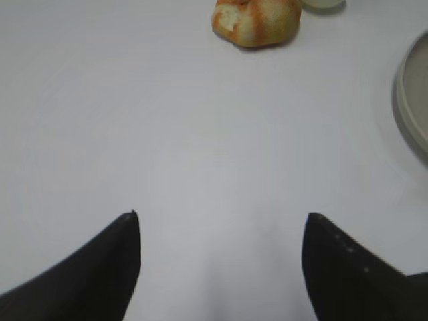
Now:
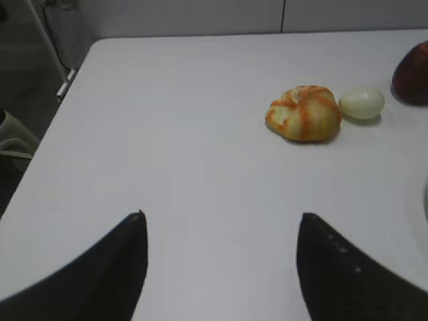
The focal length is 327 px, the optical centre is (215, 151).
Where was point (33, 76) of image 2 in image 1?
out of view
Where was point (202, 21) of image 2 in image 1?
out of view
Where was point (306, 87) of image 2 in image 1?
out of view
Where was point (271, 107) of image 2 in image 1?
[217, 7]
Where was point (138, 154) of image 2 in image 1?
[65, 93]
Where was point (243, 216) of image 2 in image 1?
[201, 151]
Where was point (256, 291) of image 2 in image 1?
[223, 231]
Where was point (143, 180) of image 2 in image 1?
[78, 126]
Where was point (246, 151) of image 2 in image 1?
[194, 70]
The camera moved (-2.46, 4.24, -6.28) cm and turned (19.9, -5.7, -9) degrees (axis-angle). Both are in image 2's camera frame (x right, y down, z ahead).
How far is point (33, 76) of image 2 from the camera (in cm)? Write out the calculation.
Same point in image 1: out of view, so can't triangulate
Estimated depth ~ 192.3 cm
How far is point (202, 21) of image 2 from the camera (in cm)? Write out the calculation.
Same point in image 1: out of view, so can't triangulate
Estimated depth ~ 65.5 cm
